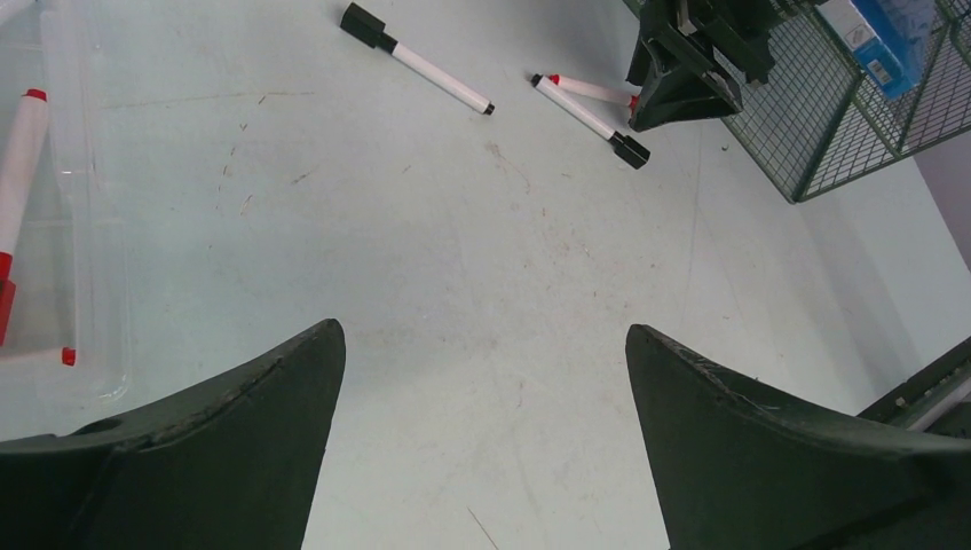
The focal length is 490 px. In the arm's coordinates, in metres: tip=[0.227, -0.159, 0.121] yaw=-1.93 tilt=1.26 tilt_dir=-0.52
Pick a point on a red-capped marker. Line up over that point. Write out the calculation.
Red-capped marker: at (29, 132)
Spot straight below the gripper: (385, 382)
Error right in the picture: about -0.159 m
Error up in the picture: about 0.092 m
Picture right, in the arm's axes = (cos(yaw), sin(yaw)) = (cos(-1.93), sin(-1.93)) = (-0.352, -0.936)
Picture up, in the arm's axes = (-sin(yaw), cos(yaw)) = (0.936, -0.352)
Move = error right * picture right + error up * picture up = -0.159 * (-0.352, -0.936) + 0.092 * (0.936, -0.352) = (0.142, 0.116) m
New position = tip + move = (0.227, -0.159) + (0.142, 0.116) = (0.369, -0.043) m
Distance to move = sqrt(0.142^2 + 0.116^2) = 0.183 m
Lined up already (within 0.02 m)? 0.183 >= 0.02, so no
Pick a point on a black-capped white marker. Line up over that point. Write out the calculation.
Black-capped white marker: at (629, 149)
Spot straight below the gripper: (385, 382)
Error right in the picture: about 0.167 m
Error up in the picture: about 0.176 m
Picture right, in the arm's axes = (cos(yaw), sin(yaw)) = (cos(-1.93), sin(-1.93)) = (-0.352, -0.936)
Picture up, in the arm's axes = (-sin(yaw), cos(yaw)) = (0.936, -0.352)
Move = error right * picture right + error up * picture up = 0.167 * (-0.352, -0.936) + 0.176 * (0.936, -0.352) = (0.106, -0.218) m
New position = tip + move = (0.227, -0.159) + (0.106, -0.218) = (0.333, -0.377) m
Distance to move = sqrt(0.106^2 + (-0.218)^2) = 0.242 m
Lined up already (within 0.02 m)? 0.242 >= 0.02, so no
